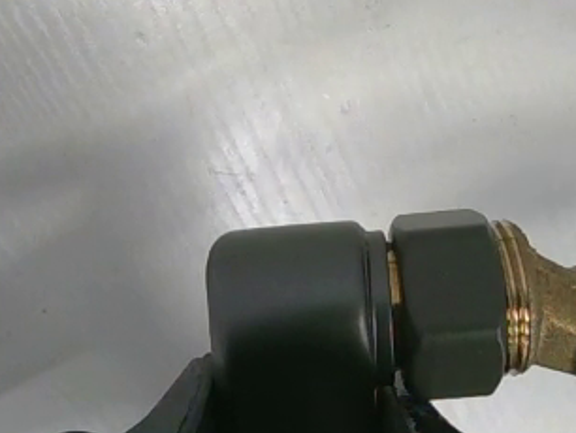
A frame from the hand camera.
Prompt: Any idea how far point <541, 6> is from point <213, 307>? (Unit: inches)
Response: 6.0 in

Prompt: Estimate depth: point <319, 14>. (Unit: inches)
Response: 7.9 in

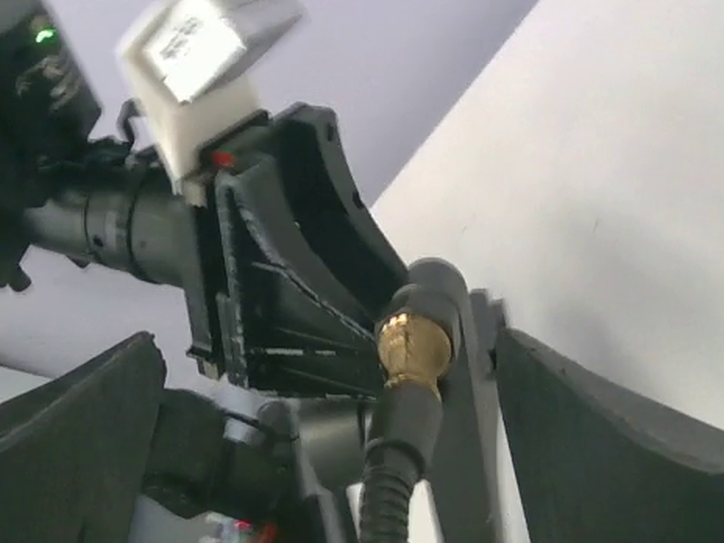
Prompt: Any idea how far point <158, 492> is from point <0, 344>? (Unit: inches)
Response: 17.1 in

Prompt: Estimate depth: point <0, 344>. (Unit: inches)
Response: 29.9 in

